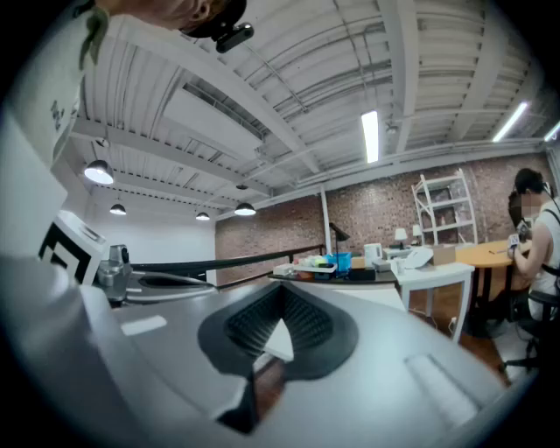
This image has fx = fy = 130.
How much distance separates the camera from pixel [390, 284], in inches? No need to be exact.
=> I'd say 28 in.
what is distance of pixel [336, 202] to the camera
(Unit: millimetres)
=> Its depth is about 3142 mm.
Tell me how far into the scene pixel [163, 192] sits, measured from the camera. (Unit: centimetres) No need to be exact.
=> Roughly 312 cm.
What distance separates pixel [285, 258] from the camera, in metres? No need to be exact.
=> I'd say 3.80 m.
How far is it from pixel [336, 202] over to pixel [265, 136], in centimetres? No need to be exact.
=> Best guess: 221 cm.
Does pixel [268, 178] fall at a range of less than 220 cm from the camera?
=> No.
